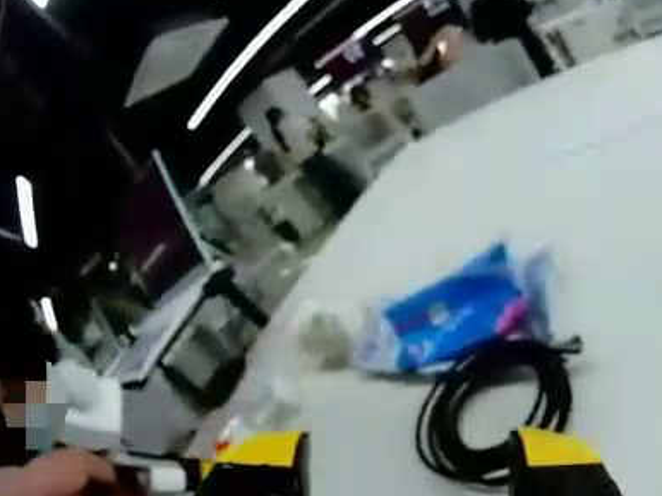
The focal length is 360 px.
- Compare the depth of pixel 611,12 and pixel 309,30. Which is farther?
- pixel 309,30
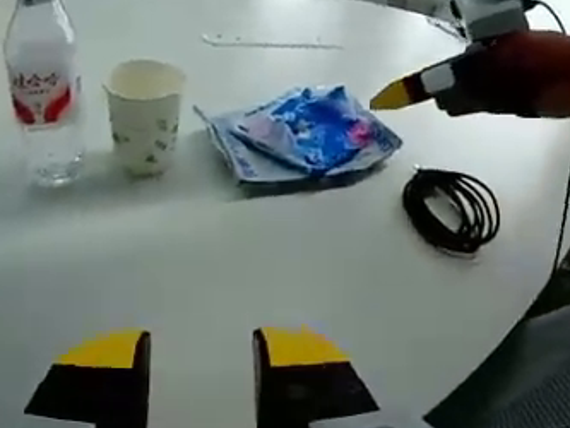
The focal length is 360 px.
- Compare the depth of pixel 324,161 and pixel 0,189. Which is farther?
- pixel 324,161
